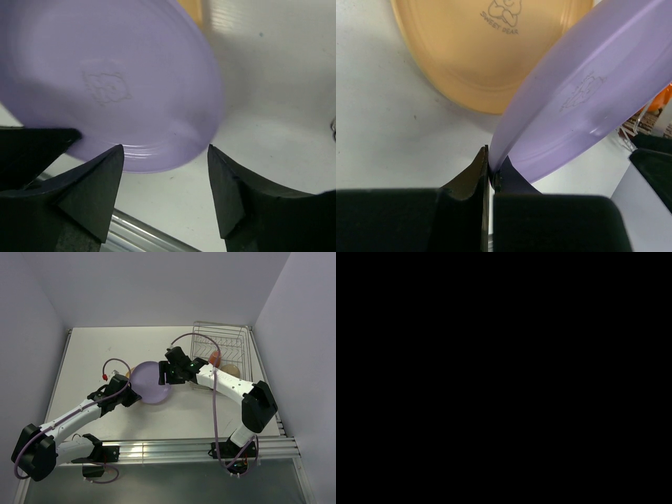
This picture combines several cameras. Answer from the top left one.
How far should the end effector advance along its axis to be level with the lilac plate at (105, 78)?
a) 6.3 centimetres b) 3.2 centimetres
a
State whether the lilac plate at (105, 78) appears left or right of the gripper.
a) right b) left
b
